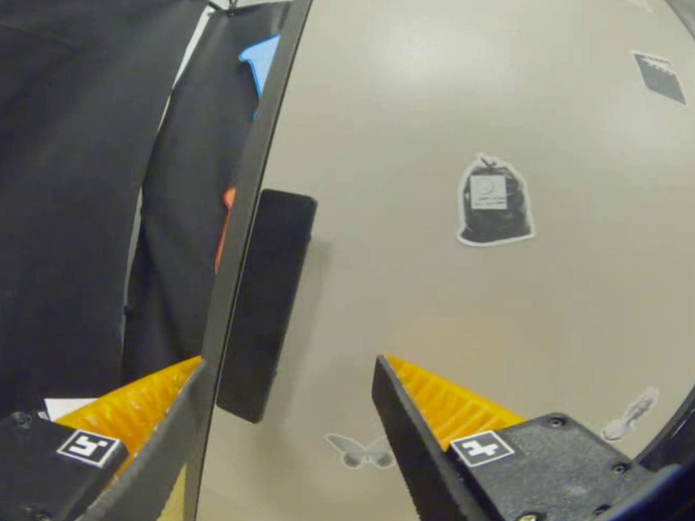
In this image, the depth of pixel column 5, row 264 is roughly 484 mm.
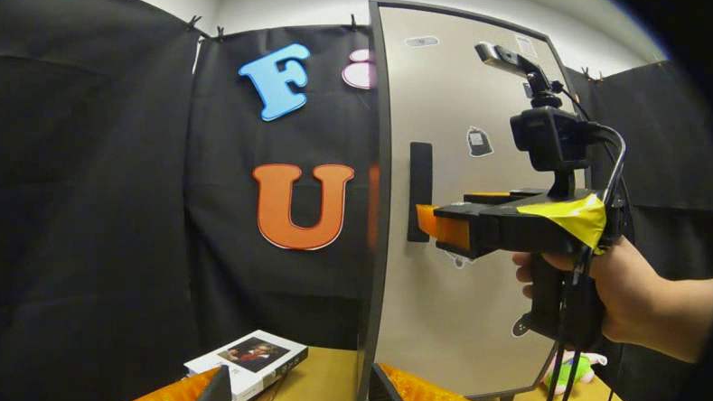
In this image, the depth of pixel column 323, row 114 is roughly 868 mm.
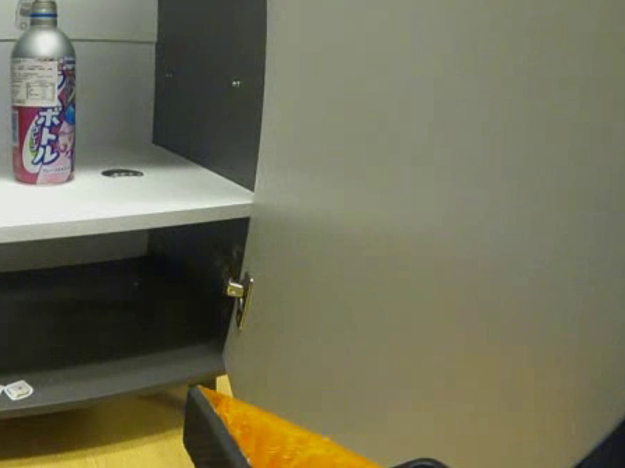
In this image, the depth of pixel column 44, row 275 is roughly 524 mm.
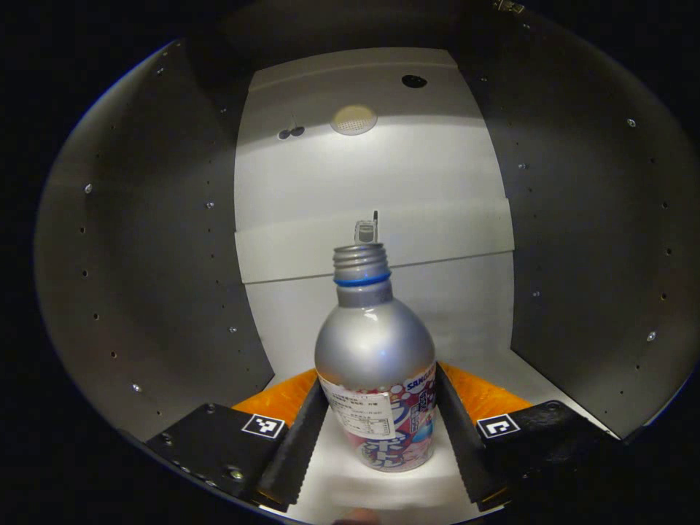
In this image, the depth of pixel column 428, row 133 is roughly 235 mm.
